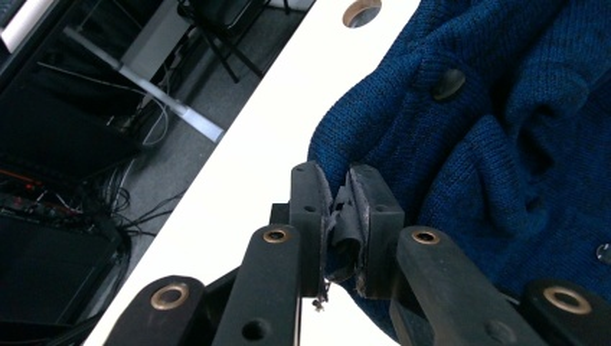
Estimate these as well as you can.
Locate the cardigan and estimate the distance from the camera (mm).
(467,130), 117 millimetres
